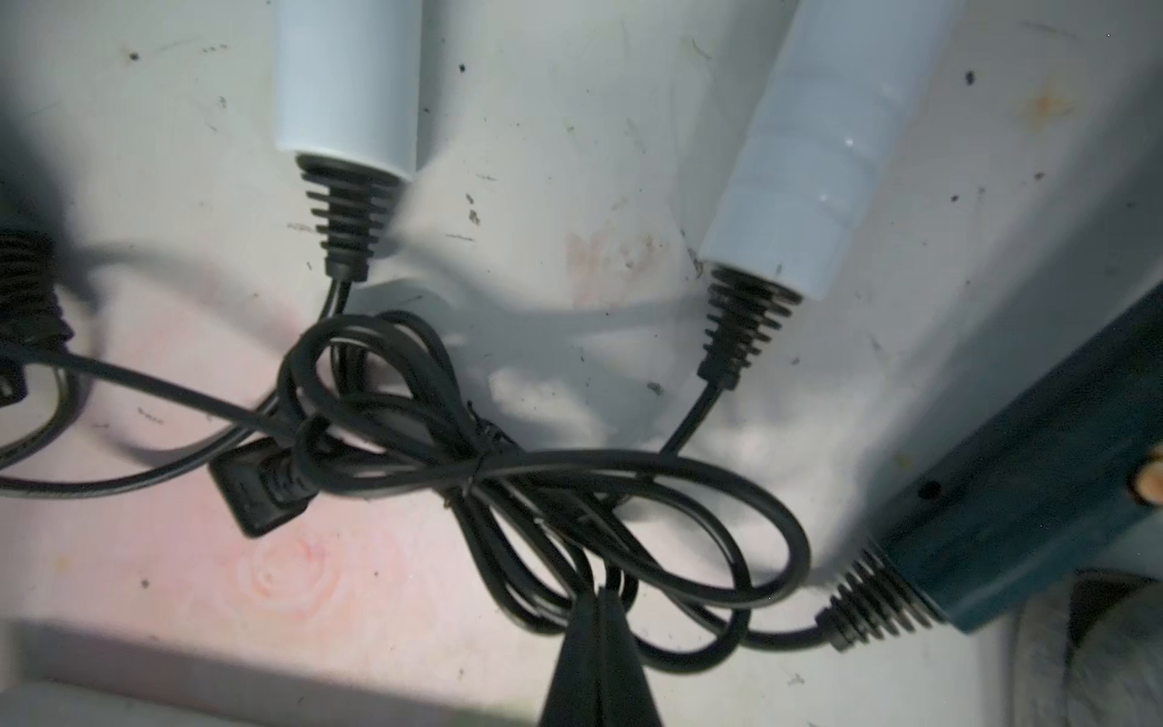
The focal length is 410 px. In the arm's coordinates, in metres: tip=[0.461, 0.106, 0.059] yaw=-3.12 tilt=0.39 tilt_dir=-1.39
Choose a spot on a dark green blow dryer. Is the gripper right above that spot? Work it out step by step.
Dark green blow dryer: pixel (1020, 504)
Where the gripper would land: (592, 566)
Error right in the picture ~ 0.106 m
Error up in the picture ~ 0.021 m
Picture right, in the arm's axes = (cos(yaw), sin(yaw)) = (cos(-3.12), sin(-3.12)) = (-1.000, -0.022)
Picture up, in the arm's axes = (-sin(yaw), cos(yaw)) = (0.022, -1.000)
Move = error right * picture right + error up * picture up = 0.106 * (-1.000, -0.022) + 0.021 * (0.022, -1.000) = (-0.106, -0.023) m
Goal = tip + move = (0.461, 0.106) + (-0.106, -0.023) = (0.355, 0.083) m
Length of the move = sqrt((-0.106)**2 + (-0.023)**2) = 0.108 m
Lined up (within 0.02 m)? 0.108 >= 0.02, so no
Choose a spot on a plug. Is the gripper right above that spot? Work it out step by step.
Plug: pixel (258, 491)
Where the gripper would land: (592, 566)
Error right in the picture ~ -0.102 m
Error up in the picture ~ 0.015 m
Picture right, in the arm's axes = (cos(yaw), sin(yaw)) = (cos(-3.12), sin(-3.12)) = (-1.000, -0.022)
Picture up, in the arm's axes = (-sin(yaw), cos(yaw)) = (0.022, -1.000)
Move = error right * picture right + error up * picture up = -0.102 * (-1.000, -0.022) + 0.015 * (0.022, -1.000) = (0.102, -0.013) m
Goal = tip + move = (0.461, 0.106) + (0.102, -0.013) = (0.563, 0.093) m
Length of the move = sqrt(0.102**2 + (-0.013)**2) = 0.103 m
Lined up (within 0.02 m)? 0.103 >= 0.02, so no
